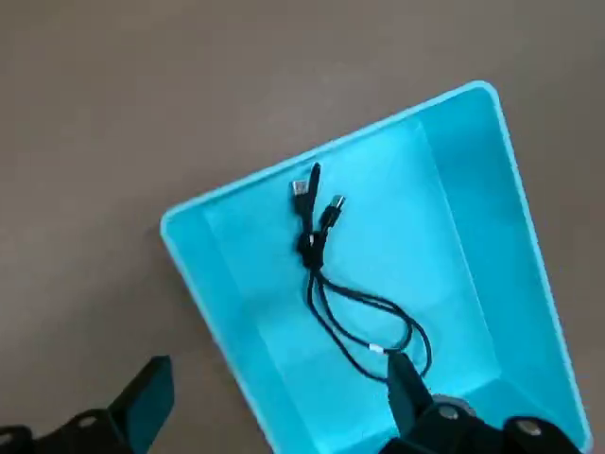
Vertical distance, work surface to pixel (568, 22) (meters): 0.00
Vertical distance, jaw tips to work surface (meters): 0.19
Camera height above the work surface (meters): 0.34
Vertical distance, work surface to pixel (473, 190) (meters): 0.05
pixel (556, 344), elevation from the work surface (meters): 0.10
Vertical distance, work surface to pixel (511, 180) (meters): 0.10
